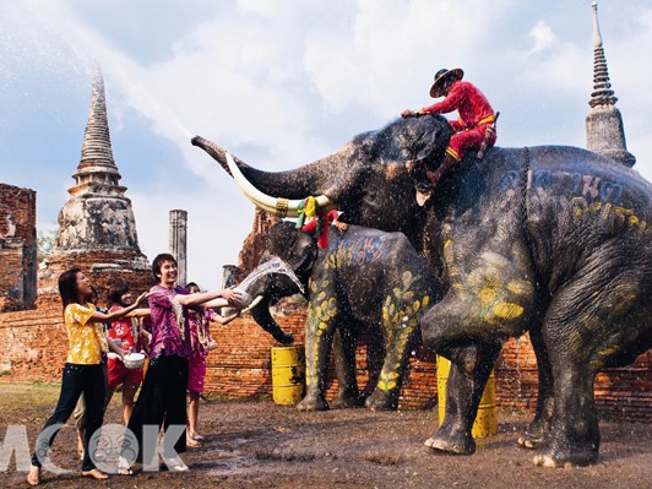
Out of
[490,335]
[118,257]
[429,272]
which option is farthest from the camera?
[118,257]

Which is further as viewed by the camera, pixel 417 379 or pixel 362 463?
pixel 417 379

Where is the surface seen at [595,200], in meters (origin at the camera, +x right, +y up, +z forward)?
(1.79, 0.29, 4.70)

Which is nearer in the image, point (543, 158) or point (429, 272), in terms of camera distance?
point (543, 158)

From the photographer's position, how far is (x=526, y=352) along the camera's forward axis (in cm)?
767

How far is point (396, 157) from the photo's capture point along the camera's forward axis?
5135mm

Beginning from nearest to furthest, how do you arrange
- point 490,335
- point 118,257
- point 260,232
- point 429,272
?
point 490,335 → point 429,272 → point 118,257 → point 260,232

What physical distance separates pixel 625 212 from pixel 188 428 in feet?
13.8

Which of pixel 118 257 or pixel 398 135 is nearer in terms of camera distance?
pixel 398 135

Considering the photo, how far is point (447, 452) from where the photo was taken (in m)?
5.04

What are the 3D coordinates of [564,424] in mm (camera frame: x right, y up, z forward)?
(1518, -1147, 4495)

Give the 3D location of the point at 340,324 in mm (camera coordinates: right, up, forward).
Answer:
(182, -1028, 9095)

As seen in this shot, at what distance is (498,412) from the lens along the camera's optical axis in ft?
25.2

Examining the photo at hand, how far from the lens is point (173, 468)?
16.0 ft

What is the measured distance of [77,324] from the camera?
4.79m

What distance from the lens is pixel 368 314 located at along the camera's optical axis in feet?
28.7

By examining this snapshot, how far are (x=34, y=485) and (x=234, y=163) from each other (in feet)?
8.27

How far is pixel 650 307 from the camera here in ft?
15.2

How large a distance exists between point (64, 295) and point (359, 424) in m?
3.45

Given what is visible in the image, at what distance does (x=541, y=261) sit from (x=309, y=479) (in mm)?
2108

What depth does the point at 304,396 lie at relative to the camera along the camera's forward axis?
963cm

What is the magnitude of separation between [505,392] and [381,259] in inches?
82.9

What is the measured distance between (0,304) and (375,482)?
17.7 m
